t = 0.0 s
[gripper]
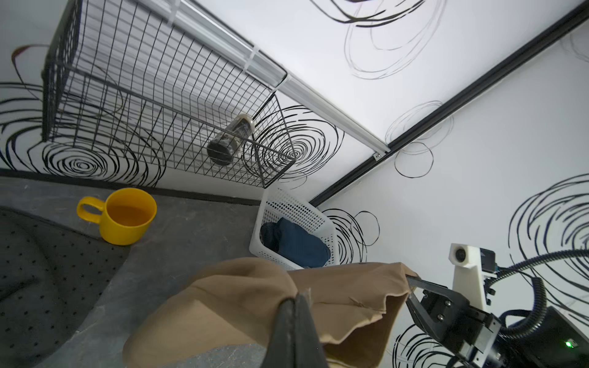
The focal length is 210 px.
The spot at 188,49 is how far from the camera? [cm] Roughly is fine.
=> Roughly 32 cm from the viewpoint.
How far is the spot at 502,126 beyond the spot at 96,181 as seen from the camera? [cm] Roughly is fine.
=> The spot at 502,126 is 8 cm farther back.
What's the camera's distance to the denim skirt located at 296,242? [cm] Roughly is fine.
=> Roughly 68 cm from the viewpoint.
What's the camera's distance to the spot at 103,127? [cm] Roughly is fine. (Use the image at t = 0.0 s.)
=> Somewhere near 39 cm.
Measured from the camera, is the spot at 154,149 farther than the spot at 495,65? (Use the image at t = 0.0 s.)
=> No.
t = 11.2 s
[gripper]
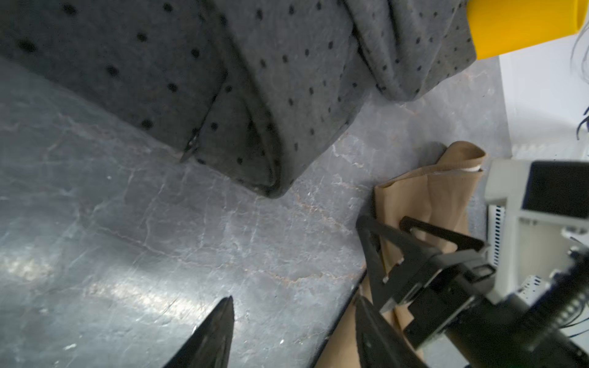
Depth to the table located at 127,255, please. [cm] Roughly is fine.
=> About 11 cm.
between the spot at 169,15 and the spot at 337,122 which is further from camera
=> That would be the spot at 337,122.
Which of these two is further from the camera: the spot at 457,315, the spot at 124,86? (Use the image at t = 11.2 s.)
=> The spot at 457,315 is farther.
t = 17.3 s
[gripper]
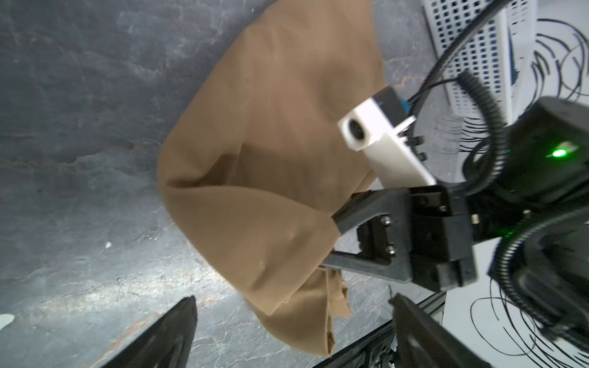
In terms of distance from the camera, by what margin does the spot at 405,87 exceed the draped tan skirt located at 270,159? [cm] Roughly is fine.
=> The spot at 405,87 is 16 cm farther back.
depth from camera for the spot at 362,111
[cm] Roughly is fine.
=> Estimated at 16 cm.
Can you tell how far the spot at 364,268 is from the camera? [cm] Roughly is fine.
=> It's 16 cm away.
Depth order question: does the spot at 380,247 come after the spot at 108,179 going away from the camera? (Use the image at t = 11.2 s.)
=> Yes.
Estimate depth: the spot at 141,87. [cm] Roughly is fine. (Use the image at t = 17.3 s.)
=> 14 cm from the camera.
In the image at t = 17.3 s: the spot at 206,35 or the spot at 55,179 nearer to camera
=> The spot at 55,179 is closer to the camera.
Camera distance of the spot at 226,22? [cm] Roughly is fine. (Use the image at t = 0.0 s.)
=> That's 30 cm.
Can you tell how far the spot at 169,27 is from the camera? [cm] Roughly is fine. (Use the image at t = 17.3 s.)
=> About 14 cm from the camera.
